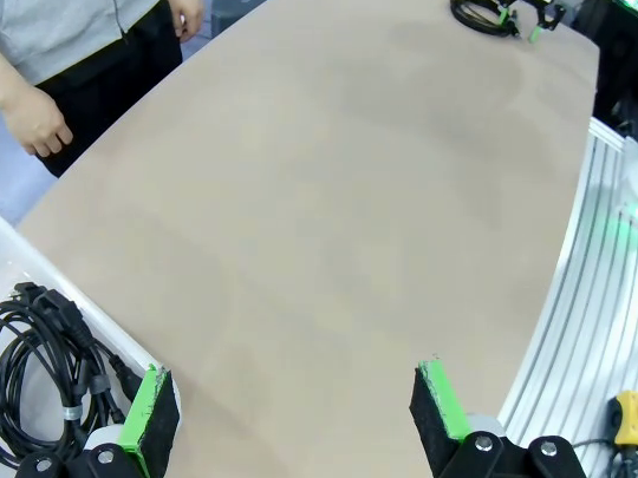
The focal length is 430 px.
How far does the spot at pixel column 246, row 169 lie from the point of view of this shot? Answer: ~20.0 inches.
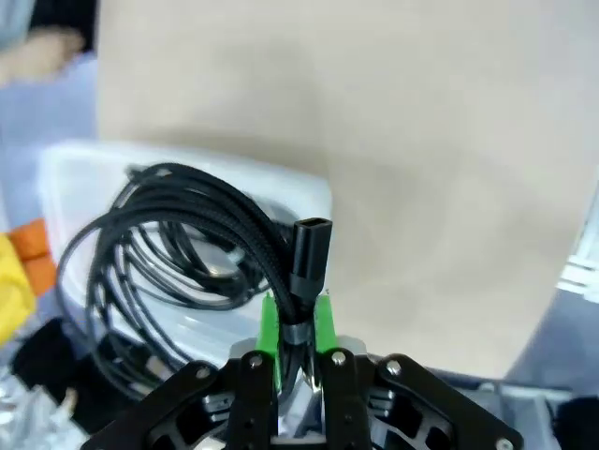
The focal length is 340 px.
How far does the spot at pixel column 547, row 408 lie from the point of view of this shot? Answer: ~53.0 inches.
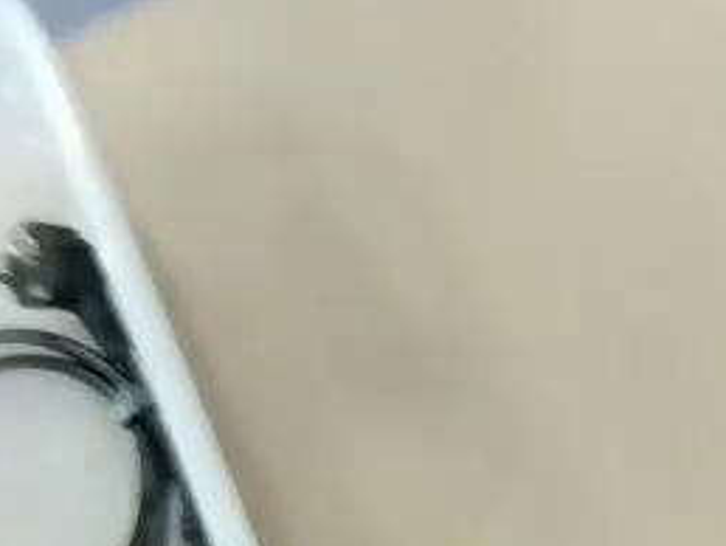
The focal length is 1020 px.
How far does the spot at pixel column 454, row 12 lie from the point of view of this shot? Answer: ~19.5 inches.
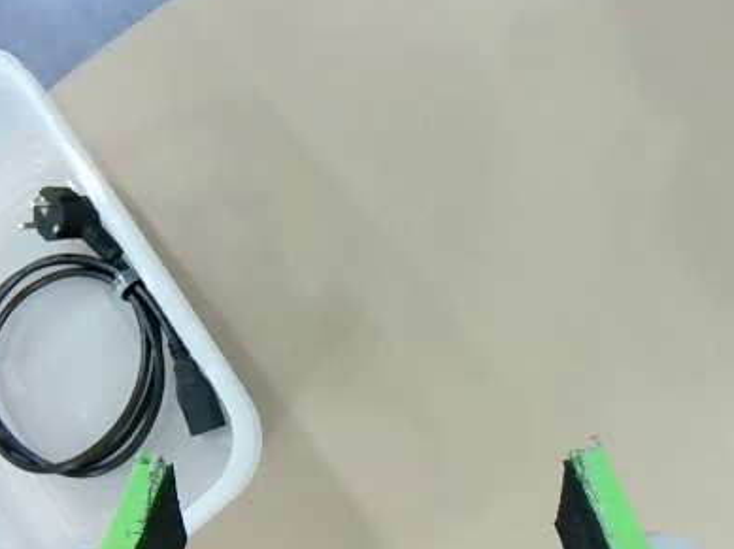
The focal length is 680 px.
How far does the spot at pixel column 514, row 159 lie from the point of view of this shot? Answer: ~18.4 inches.
